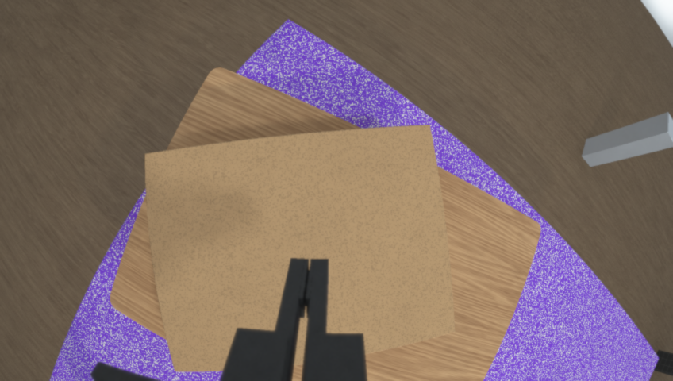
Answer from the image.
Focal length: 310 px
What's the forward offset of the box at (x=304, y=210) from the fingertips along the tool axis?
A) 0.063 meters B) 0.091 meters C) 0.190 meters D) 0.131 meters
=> B
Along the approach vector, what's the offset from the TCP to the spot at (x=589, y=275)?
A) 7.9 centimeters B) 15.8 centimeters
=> B
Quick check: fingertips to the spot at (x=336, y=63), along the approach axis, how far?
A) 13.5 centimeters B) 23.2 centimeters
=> B
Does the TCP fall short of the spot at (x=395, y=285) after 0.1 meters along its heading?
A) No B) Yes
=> A
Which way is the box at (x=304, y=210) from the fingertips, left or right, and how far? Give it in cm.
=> left by 1.2 centimeters
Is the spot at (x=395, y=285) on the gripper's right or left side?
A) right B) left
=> A
